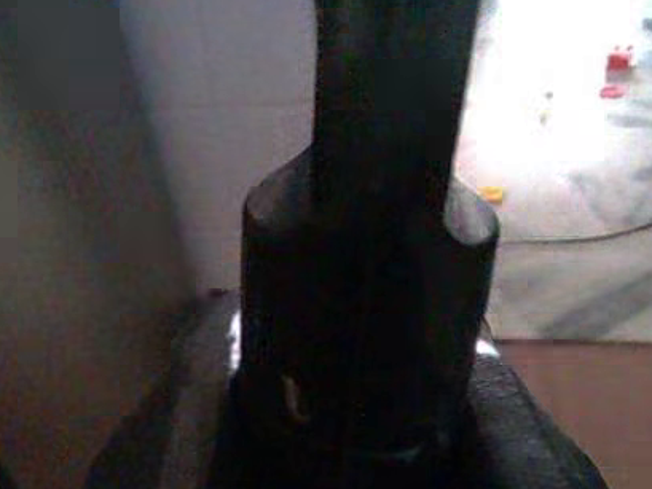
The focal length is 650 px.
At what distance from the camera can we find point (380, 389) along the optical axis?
6.1cm

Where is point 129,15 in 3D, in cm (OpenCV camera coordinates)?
(-30.3, -35.3, 100.4)

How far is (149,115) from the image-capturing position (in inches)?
41.47

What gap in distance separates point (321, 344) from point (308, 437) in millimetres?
11

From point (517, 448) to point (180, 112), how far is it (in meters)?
1.080

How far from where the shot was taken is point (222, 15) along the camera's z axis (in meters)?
0.997

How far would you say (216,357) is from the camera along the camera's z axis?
7.0 centimetres

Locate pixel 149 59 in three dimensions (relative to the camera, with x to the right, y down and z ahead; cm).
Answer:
(-28.4, -29.5, 104.1)

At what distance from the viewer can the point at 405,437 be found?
63 mm

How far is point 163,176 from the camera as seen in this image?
1093 millimetres

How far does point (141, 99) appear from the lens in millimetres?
1025

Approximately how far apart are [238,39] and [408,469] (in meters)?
1.017

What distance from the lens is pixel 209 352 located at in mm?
71

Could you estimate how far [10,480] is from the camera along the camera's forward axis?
620mm

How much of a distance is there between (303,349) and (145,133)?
1022 millimetres

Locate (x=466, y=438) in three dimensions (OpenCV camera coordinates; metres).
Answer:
(0.014, 0.020, 0.066)

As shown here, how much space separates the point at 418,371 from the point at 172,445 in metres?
0.024

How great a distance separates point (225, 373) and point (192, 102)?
41.54 inches
